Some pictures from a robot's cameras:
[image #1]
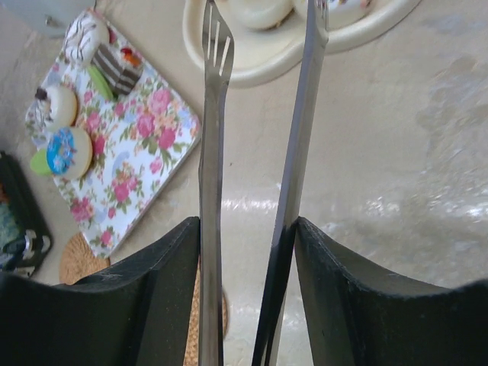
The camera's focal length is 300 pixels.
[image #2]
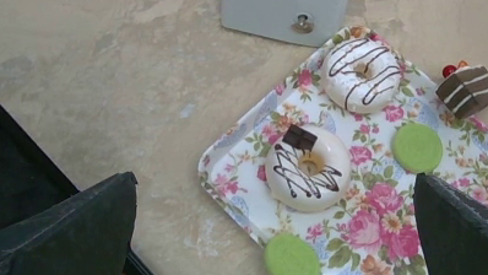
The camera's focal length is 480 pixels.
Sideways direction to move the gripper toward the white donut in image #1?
left

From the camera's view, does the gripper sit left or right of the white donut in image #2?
left

